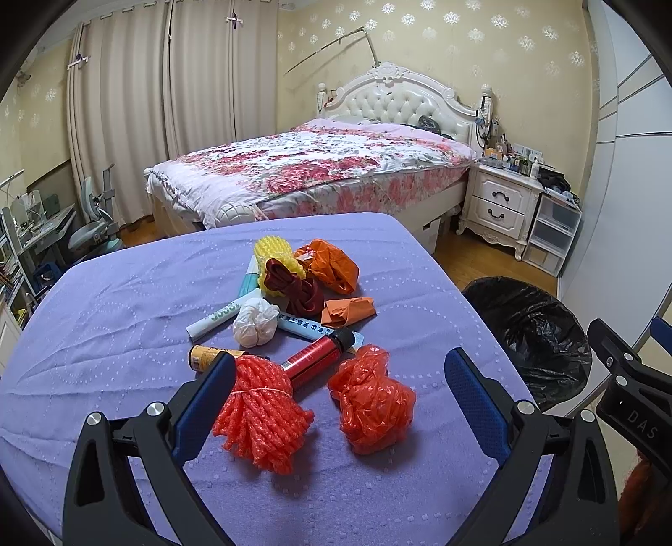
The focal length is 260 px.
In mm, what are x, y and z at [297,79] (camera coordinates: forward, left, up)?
(2467, 525, 2549)

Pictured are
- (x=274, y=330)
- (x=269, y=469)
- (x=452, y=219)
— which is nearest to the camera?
(x=269, y=469)

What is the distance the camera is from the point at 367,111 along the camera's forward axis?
6.889 feet

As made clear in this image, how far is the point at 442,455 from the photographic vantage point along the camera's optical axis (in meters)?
0.140

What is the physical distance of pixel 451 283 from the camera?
0.295m

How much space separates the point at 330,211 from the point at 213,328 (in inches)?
23.04

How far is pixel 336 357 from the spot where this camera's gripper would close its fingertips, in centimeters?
7.6

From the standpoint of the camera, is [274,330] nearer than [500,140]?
Yes

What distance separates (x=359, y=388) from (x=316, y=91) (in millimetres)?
3290

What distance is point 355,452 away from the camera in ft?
0.482

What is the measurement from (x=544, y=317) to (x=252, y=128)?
10.527 ft

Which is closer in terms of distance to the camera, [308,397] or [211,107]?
[308,397]

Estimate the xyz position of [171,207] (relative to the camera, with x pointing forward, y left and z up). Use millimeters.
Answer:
(789, 629, 280)

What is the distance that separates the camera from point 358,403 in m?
0.144

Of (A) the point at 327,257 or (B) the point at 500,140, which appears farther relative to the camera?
(B) the point at 500,140

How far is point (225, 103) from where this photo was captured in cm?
212.6

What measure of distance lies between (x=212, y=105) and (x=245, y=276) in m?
2.856

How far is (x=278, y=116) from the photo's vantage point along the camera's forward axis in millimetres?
2720

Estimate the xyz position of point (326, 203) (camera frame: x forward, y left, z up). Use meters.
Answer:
(0.720, 0.037, 0.228)

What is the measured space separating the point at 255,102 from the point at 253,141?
136.0 centimetres

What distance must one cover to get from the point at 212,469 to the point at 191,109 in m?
2.972

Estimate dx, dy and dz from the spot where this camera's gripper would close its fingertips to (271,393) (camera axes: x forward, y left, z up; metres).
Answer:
(0.011, 0.041, -0.032)

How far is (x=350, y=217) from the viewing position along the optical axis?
450 mm

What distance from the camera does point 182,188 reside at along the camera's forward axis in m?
0.703

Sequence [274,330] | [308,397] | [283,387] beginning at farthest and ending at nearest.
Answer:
[274,330] > [308,397] > [283,387]

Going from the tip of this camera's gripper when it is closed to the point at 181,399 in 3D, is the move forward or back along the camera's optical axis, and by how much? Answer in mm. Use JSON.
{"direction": "back", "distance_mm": 60}

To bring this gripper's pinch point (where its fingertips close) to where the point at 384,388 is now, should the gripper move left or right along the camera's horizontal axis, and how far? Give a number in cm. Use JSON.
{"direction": "right", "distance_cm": 2.7}
